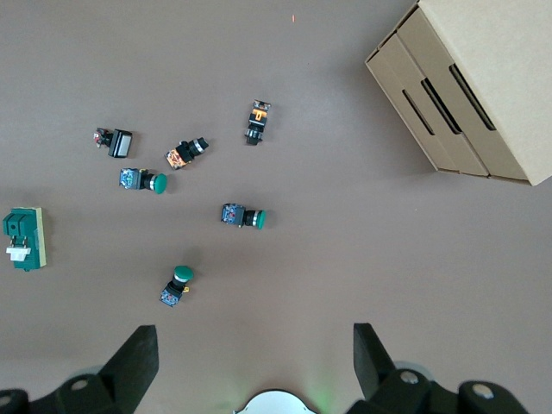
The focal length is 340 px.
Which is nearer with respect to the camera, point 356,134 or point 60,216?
point 356,134

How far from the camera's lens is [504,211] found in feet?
2.082

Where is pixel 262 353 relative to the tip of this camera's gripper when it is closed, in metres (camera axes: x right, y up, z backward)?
(-0.022, -0.245, -0.536)

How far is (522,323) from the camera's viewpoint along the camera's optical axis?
674mm

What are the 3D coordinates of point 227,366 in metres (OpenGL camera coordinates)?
(-0.108, -0.336, -0.708)

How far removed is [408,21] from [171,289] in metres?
0.584

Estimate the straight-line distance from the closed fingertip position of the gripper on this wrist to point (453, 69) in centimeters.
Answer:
35.9

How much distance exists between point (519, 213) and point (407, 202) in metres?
0.217

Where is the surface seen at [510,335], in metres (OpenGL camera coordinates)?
(0.477, -0.260, -0.679)

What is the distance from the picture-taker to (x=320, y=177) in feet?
2.075

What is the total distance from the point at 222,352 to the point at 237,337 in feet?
0.159

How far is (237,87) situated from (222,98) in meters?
0.035

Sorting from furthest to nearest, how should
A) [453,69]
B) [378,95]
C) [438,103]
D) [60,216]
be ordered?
[60,216] > [378,95] > [438,103] > [453,69]

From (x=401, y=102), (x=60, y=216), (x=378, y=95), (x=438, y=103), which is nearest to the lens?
(x=438, y=103)

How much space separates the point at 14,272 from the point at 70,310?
136mm

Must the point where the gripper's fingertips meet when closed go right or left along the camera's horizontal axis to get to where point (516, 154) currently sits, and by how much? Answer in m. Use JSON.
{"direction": "right", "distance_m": 0.276}

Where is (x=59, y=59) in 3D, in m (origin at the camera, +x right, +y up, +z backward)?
(-0.402, 0.272, -0.606)

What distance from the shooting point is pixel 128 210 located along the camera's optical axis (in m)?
0.652

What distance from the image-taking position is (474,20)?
346mm

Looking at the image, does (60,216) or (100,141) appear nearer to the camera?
(100,141)

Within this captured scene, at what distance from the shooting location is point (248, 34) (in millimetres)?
591

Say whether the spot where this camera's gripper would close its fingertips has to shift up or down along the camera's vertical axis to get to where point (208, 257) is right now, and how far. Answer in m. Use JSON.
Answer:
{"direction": "down", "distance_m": 0.038}

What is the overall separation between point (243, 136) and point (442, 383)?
65.9 centimetres

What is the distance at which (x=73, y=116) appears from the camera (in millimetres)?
623

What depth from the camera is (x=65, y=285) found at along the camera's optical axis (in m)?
0.684

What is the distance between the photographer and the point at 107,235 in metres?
0.662

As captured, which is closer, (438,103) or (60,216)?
(438,103)
